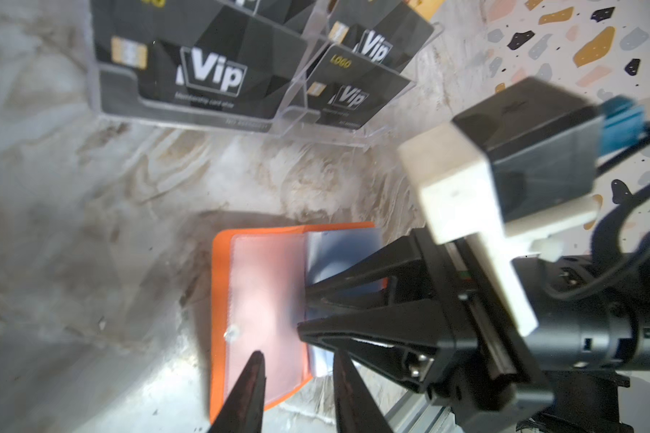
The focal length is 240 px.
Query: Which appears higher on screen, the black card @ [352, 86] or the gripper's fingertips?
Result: The black card @ [352, 86].
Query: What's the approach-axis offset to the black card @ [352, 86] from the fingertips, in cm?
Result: 12.4 centimeters.
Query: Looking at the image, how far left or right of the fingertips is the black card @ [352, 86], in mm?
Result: 38 millimeters to the right.
